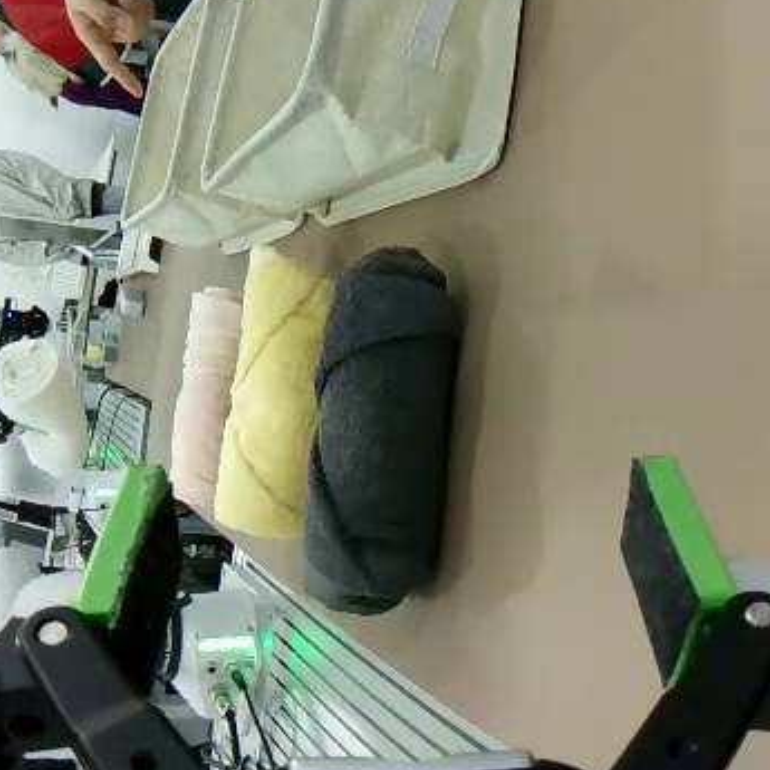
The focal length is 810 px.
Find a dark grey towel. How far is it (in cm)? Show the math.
Position in the image: (382, 434)
Endpoints: (366, 615), (397, 248)
Size in the image = sqrt((397 - 366)^2 + (615 - 248)^2) = 368 px
Physical size ≈ 22.1 cm
Depth = focal length * physical size / size in the image = 810 * 22.1 / 368 = 48.6 cm
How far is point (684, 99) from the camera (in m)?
0.367
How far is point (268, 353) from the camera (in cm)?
61.2
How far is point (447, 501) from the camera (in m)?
0.474
